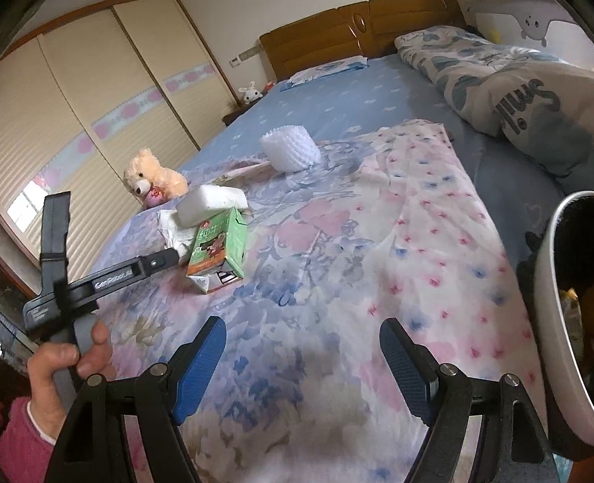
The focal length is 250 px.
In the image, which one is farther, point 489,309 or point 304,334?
point 304,334

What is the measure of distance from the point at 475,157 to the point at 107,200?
1746 millimetres

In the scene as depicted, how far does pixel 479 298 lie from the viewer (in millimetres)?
116

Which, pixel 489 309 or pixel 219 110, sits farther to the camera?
pixel 219 110

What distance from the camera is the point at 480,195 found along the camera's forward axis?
0.241 meters

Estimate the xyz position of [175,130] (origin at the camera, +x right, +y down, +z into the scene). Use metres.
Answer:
(-0.996, -0.928, 1.695)

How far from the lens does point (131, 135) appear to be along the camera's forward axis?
4.411 ft

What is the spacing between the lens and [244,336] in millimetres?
172

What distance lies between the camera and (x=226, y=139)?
106.1 centimetres

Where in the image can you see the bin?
[550,340]

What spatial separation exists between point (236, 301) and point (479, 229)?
0.207 m

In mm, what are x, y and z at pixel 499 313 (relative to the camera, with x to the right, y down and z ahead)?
(120, 40, 103)

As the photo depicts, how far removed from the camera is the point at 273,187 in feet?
1.057

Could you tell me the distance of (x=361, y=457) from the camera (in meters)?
0.084

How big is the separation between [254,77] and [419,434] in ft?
8.745

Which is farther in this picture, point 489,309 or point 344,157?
point 344,157

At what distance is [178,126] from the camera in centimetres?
171.5

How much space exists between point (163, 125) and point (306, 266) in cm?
199.2
